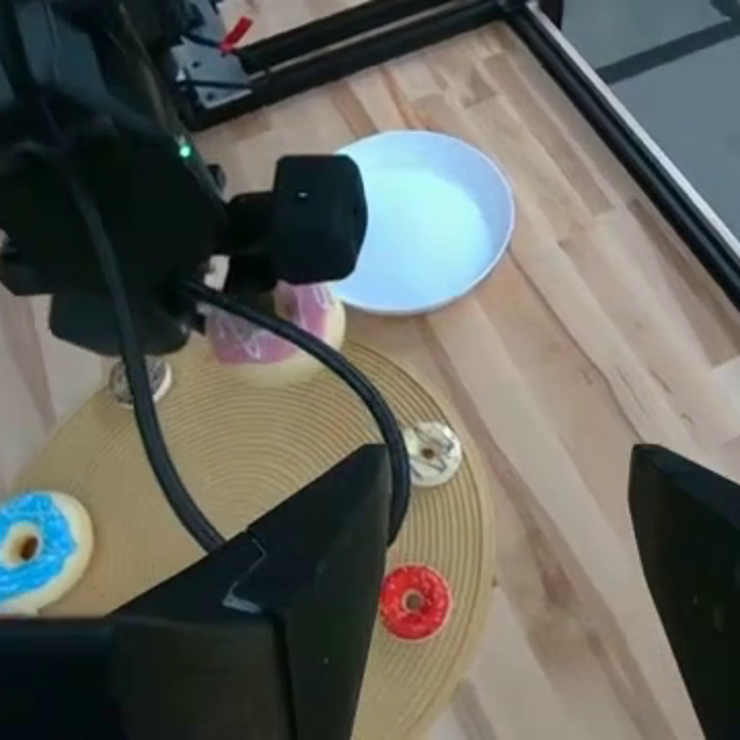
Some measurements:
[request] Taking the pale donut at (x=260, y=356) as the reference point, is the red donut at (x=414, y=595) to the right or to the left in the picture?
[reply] right
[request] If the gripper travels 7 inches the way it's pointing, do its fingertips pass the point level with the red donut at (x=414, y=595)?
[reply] No
